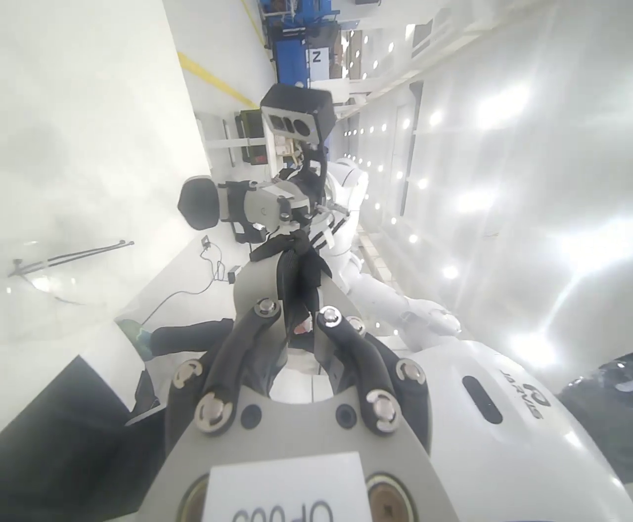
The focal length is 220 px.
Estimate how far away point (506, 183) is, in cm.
396.0
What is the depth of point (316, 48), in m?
4.687
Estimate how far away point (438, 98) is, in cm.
480.2
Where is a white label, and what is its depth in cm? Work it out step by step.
Position in the image: (286, 486)
Opposite edges: (206, 486), (366, 486)
Size in pixels = 366 - 206 = 160 px
True size ≈ 3.2 cm
Distance from the camera = focal length · true size / size in pixels = 220 · 3.2 / 160 = 4.4 cm
